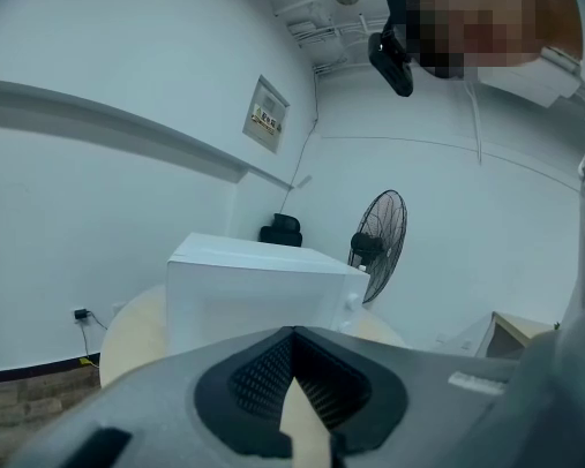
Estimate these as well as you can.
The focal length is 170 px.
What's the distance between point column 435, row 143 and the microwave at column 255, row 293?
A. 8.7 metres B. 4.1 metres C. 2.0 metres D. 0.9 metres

C

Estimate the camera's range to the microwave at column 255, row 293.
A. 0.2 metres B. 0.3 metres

B

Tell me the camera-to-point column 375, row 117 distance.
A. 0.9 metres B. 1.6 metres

B

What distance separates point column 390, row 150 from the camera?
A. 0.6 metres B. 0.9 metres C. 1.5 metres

C

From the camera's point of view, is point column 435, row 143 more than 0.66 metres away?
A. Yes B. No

A

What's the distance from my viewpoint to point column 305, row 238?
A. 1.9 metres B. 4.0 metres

A

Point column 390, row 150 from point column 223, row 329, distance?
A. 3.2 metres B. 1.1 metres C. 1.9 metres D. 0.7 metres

C

